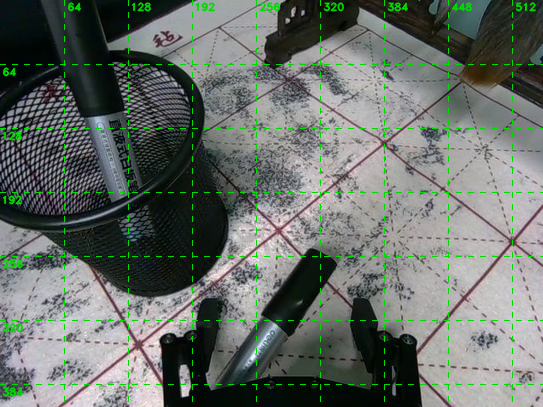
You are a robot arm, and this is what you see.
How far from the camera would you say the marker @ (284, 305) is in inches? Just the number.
6.6
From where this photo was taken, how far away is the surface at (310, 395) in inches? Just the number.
4.0
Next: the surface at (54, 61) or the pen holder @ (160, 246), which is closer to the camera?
pen holder @ (160, 246)
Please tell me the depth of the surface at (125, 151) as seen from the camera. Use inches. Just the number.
5.4
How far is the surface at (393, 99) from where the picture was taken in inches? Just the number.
10.2
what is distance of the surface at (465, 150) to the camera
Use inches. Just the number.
9.2
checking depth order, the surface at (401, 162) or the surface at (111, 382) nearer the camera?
surface at (111, 382)
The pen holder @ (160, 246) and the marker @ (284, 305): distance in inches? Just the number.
2.7
